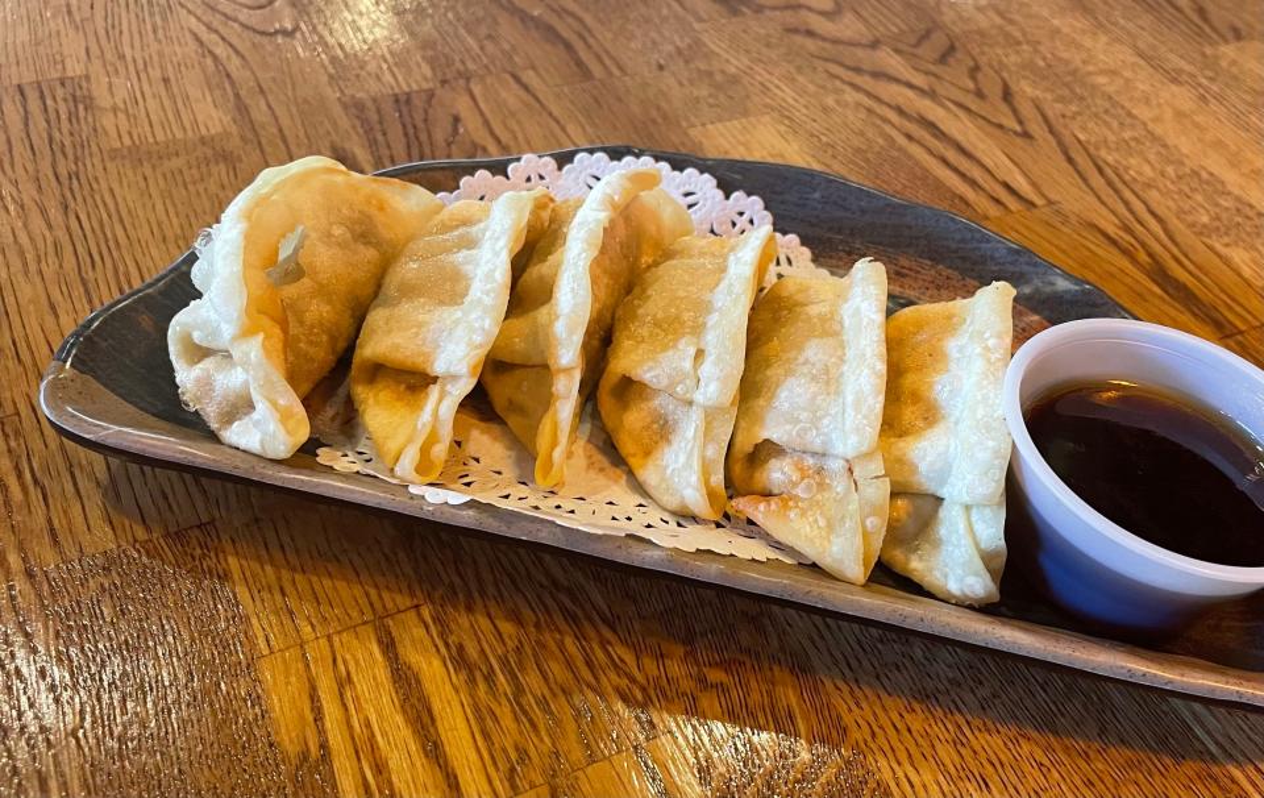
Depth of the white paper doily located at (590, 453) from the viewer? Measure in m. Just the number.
0.298
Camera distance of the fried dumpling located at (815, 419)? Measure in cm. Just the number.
27.4
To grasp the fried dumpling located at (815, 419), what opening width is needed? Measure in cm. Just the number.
3.4
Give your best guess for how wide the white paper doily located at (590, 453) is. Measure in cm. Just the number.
12.5
